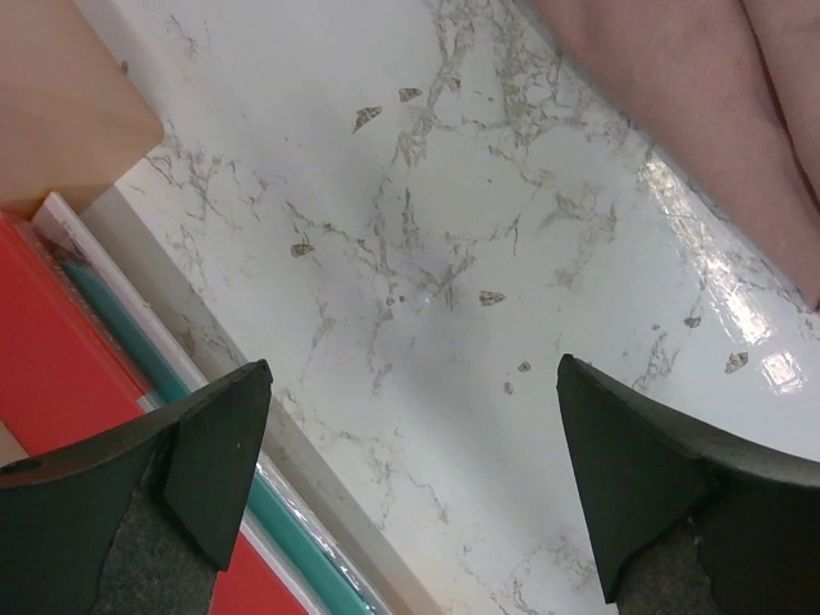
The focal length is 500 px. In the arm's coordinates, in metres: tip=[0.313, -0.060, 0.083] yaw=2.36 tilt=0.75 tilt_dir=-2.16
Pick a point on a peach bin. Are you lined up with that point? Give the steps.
Peach bin: pixel (64, 90)
Spot straight below the gripper: (442, 327)
Gap right in the picture ≈ -0.124 m
Gap up in the picture ≈ 0.091 m
Picture right, in the arm's axes = (cos(yaw), sin(yaw)) = (cos(2.36), sin(2.36)) = (-0.710, 0.704)
Picture up, in the arm's axes = (-sin(yaw), cos(yaw)) = (-0.704, -0.710)
Move = gap right * picture right + gap up * picture up = -0.124 * (-0.710, 0.704) + 0.091 * (-0.704, -0.710) = (0.024, -0.152) m
Target = tip + move = (0.313, -0.060) + (0.024, -0.152) = (0.337, -0.212) m
Distance to move = sqrt(0.024^2 + (-0.152)^2) = 0.154 m
Lined up (within 0.02 m)? 0.154 >= 0.02, so no
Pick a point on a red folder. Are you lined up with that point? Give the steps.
Red folder: pixel (64, 372)
Spot straight below the gripper: (442, 327)
Gap right in the picture ≈ -0.146 m
Gap up in the picture ≈ -0.013 m
Picture right, in the arm's axes = (cos(yaw), sin(yaw)) = (cos(2.36), sin(2.36)) = (-0.710, 0.704)
Picture up, in the arm's axes = (-sin(yaw), cos(yaw)) = (-0.704, -0.710)
Move = gap right * picture right + gap up * picture up = -0.146 * (-0.710, 0.704) + (-0.013) * (-0.704, -0.710) = (0.113, -0.094) m
Target = tip + move = (0.313, -0.060) + (0.113, -0.094) = (0.426, -0.154) m
Distance to move = sqrt(0.113^2 + (-0.094)^2) = 0.147 m
Lined up (within 0.02 m)? 0.147 >= 0.02, so no
